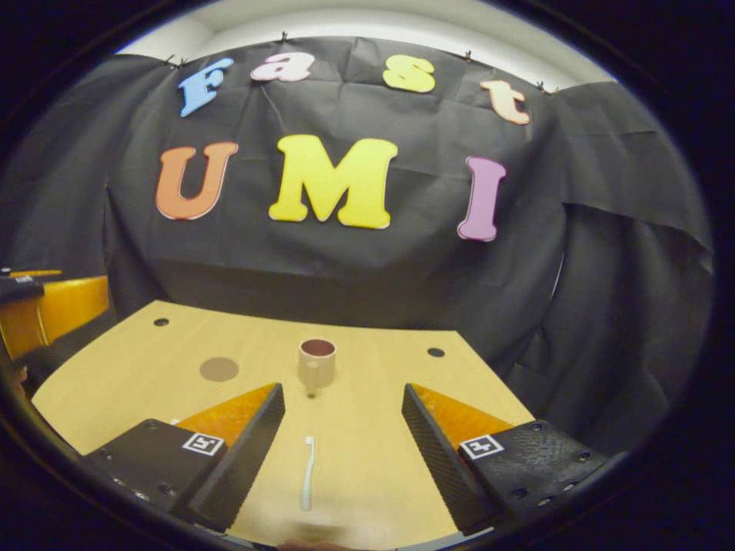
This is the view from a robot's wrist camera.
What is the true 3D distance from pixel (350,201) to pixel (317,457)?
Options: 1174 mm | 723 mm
723 mm
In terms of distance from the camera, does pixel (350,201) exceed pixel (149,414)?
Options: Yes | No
Yes
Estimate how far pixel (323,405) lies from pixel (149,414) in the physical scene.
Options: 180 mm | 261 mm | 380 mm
380 mm
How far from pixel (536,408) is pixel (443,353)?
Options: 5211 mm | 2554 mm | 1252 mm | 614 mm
614 mm
